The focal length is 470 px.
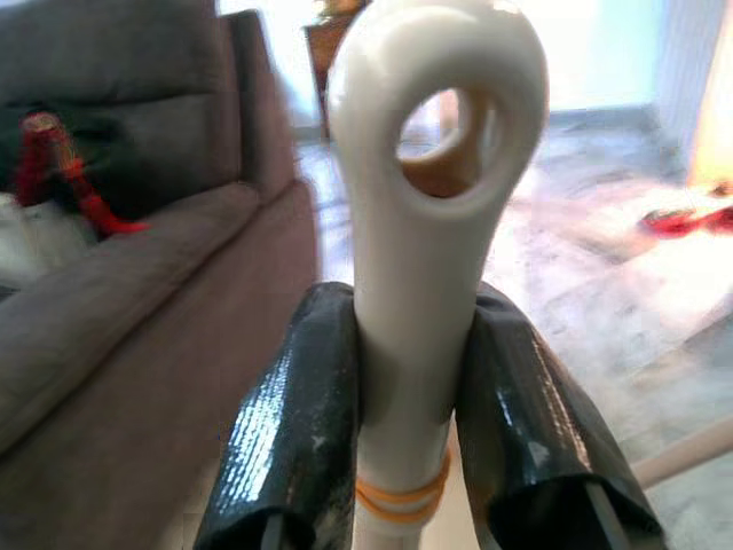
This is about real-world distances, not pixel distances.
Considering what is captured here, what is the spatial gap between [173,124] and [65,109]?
0.213m

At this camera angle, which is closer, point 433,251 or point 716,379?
point 433,251

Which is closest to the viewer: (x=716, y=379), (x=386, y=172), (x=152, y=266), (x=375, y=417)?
(x=386, y=172)

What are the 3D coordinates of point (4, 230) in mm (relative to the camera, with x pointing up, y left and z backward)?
(74, 650, -821)

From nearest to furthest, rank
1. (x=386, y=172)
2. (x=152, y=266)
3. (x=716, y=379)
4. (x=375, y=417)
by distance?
(x=386, y=172) < (x=375, y=417) < (x=152, y=266) < (x=716, y=379)

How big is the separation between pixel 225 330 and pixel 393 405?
84.3 cm

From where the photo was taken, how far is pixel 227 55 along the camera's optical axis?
2.929 feet

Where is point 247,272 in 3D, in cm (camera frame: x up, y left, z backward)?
(0.2, 24.1, -91.2)

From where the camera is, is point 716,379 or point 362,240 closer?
point 362,240

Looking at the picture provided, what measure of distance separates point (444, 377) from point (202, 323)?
81.6 cm

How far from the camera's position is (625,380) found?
3.374 feet

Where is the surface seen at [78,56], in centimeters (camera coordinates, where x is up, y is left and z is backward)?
(40.4, 54.8, -86.9)

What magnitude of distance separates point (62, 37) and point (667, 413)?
1.381 meters

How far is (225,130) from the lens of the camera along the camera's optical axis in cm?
90.0

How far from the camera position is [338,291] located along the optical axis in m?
0.084

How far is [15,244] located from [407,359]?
3.246 ft

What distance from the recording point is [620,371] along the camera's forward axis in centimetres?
105.5

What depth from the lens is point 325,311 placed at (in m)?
0.077

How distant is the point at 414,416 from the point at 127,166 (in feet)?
2.847

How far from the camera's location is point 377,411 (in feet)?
0.281

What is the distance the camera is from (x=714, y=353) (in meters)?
1.061

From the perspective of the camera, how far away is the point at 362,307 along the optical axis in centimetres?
7.5

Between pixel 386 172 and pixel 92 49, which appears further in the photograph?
pixel 92 49
